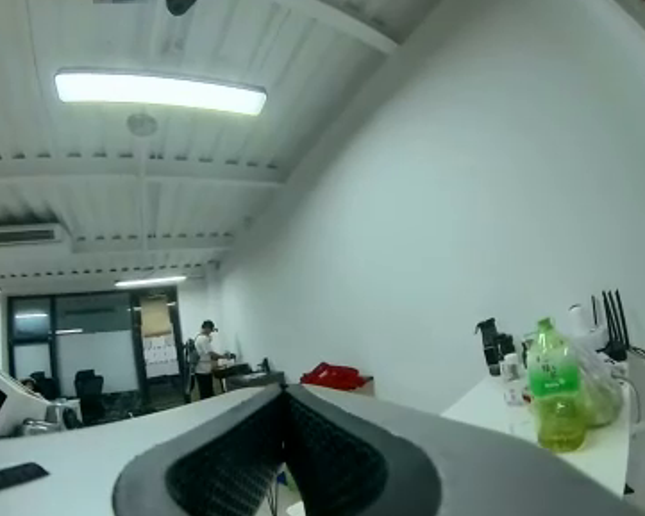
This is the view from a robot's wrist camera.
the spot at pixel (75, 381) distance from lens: 292 centimetres
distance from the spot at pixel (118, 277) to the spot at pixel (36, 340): 198 centimetres
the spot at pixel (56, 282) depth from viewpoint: 349 centimetres
